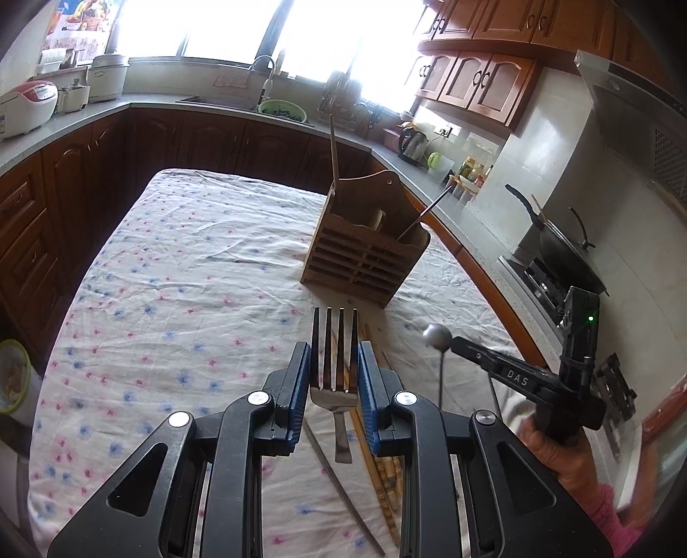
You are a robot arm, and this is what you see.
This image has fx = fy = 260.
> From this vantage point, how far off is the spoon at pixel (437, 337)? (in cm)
26.5 cm
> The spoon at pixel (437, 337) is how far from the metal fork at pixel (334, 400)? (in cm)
18.7 cm
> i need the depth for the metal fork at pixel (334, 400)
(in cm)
11.6 cm
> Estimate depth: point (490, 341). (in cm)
45.7 cm
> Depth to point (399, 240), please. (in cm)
38.8 cm
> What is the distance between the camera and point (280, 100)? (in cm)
138.6 cm
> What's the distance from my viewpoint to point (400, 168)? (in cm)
119.5 cm
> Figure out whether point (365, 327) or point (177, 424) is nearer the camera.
Point (177, 424)
